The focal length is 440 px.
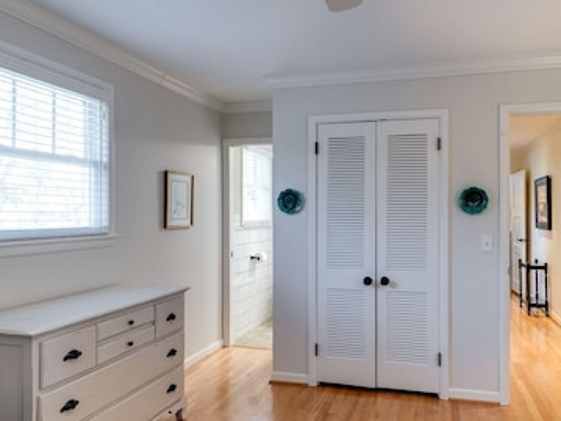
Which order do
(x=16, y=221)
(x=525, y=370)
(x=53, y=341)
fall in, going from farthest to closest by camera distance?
1. (x=525, y=370)
2. (x=16, y=221)
3. (x=53, y=341)

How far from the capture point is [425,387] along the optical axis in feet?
10.4

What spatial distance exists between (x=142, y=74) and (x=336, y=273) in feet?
6.79

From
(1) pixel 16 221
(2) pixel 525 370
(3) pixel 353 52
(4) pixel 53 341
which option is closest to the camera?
(4) pixel 53 341

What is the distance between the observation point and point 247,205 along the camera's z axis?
504 cm

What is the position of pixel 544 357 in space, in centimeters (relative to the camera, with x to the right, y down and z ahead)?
(242, 134, 384)

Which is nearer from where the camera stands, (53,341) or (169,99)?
(53,341)

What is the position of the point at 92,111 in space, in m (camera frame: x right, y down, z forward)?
(-1.19, -0.64, 3.01)

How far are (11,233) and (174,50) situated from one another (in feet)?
4.98

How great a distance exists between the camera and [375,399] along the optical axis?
3154 mm

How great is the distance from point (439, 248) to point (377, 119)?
1.05 metres

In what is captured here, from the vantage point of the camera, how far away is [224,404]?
317 cm

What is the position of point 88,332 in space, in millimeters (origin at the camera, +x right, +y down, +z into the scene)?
(-900, 580, 2219)

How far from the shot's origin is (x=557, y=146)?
5044 millimetres

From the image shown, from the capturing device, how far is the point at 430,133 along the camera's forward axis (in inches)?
123

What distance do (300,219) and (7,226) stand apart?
74.8 inches

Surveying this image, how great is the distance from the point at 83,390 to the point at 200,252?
2.01m

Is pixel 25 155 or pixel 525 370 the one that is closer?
pixel 25 155

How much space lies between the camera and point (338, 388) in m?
3.39

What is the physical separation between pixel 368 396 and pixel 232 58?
103 inches

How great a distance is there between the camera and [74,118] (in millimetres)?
2854

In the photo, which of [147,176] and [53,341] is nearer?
[53,341]

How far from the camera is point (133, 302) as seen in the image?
2523 millimetres
